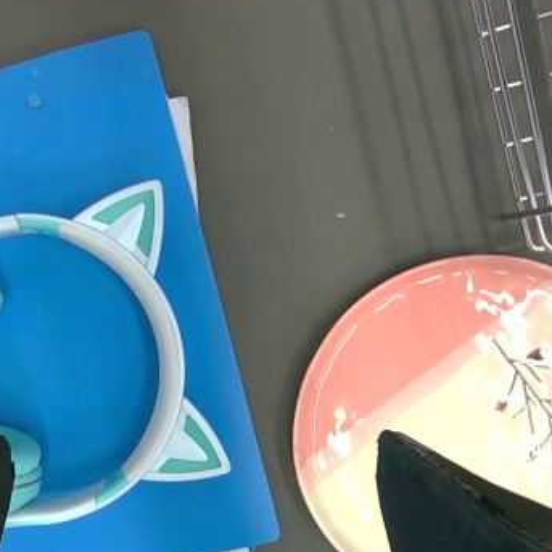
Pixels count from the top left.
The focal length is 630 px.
Input: Which word, right or left, makes 'the blue book is not to the ___ of the gripper' true from the camera's view? Return JSON.
Output: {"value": "right"}
Input: If horizontal pixel positions are counted from the image's right edge, is the blue book's value larger or smaller than the gripper's? Return JSON.
Output: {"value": "larger"}
